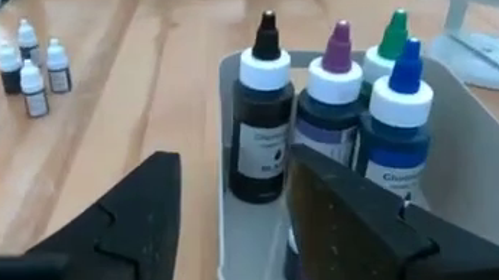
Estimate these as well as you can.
Question: Pulled directly away from the camera, would the tiny white-capped bottle at (31,77) lead the way ahead of the small bottle at (394,124)?
(A) yes (B) no
Answer: (A) yes

Question: Slicing the image top to bottom at a point between the small bottle at (394,124) and the tiny white-capped bottle at (31,77), would the tiny white-capped bottle at (31,77) be in the right or left half?
(A) left (B) right
Answer: (A) left

Question: Relative to the tiny white-capped bottle at (31,77), is a leftward gripper move in the camera view a move away from or toward it?
(A) toward (B) away from
Answer: (A) toward

Question: Scanning the gripper right-to-left across the camera view, does it line up with the small bottle at (394,124) before or after crossing where it is now?
(A) before (B) after
Answer: (A) before

Question: If a scanner read this picture from top to bottom, which of the tiny white-capped bottle at (31,77) or the small bottle at (394,124) would get scanned last?
(A) the tiny white-capped bottle (B) the small bottle
Answer: (B) the small bottle

